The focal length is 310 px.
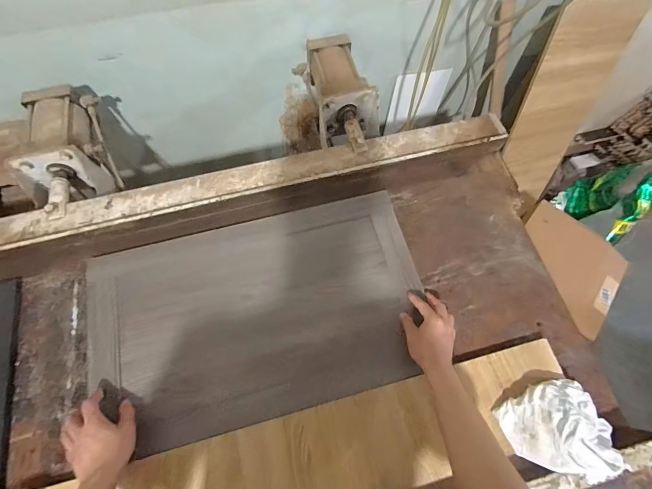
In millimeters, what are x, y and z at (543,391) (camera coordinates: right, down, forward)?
(370, 251, 531)

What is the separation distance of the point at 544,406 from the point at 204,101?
1.155 metres

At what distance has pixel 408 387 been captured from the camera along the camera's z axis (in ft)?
1.895

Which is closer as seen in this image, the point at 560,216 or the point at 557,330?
the point at 557,330

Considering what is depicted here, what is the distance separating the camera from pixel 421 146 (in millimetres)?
742

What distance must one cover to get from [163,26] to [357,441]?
1.020 meters

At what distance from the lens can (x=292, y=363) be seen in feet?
1.928

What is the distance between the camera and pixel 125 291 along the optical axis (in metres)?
0.635

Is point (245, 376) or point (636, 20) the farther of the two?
point (636, 20)

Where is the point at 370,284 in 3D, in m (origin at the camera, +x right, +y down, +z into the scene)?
(0.092, 0.084, 0.648)

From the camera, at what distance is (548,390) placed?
1.741ft

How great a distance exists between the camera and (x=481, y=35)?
3.046ft

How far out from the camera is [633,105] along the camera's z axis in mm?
1266

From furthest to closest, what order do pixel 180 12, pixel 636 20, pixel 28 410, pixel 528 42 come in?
pixel 528 42 > pixel 636 20 > pixel 180 12 > pixel 28 410

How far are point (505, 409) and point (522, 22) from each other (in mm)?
982

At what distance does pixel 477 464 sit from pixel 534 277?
17.12 inches

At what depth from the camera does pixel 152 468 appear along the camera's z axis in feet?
1.671

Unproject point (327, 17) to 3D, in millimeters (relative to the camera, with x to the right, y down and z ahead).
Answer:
(3, -583, 800)

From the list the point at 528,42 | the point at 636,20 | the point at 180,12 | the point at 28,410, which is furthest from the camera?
the point at 528,42

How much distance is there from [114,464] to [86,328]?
0.900ft

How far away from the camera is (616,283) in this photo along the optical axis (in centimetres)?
98.8

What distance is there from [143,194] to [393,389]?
25.99 inches

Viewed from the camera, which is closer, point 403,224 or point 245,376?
point 245,376
